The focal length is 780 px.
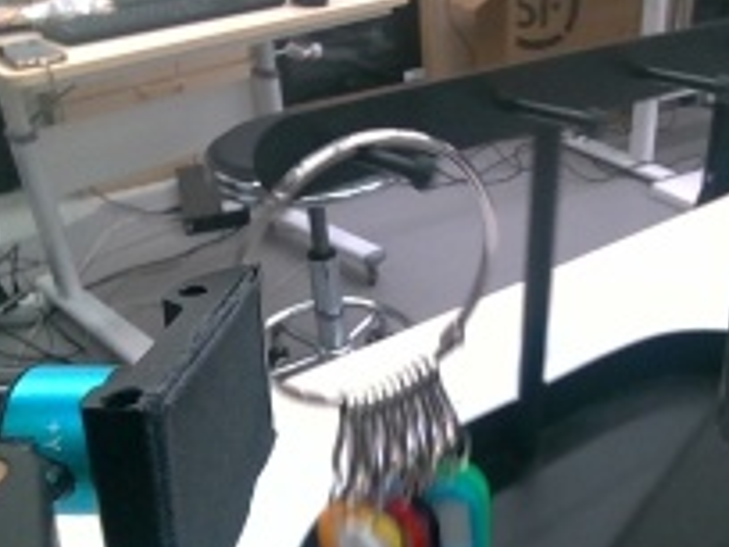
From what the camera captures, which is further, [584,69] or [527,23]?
[527,23]

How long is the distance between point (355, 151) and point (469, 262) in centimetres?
165.7

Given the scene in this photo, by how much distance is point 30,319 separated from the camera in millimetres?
1807

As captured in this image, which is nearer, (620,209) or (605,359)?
(605,359)

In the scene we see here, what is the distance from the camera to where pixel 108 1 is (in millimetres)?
1569

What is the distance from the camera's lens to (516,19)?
2.428m

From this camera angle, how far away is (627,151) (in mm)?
2396

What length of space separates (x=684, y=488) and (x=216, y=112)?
1.655 m

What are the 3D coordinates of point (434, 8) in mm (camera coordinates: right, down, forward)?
(246, -904, 2690)

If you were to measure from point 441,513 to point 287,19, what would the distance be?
129.3 cm

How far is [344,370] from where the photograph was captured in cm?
47.2

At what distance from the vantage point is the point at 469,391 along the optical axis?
1.420ft

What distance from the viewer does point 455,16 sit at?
8.728 ft

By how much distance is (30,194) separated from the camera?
163.8 cm

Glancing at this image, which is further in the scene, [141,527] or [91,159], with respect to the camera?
[91,159]

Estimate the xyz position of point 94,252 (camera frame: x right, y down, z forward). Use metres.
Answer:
(-0.692, -0.053, 2.080)

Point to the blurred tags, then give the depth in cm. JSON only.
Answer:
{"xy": [405, 534], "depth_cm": 26.6}

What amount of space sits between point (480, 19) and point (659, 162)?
29.99 inches

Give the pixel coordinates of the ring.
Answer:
(484, 241)
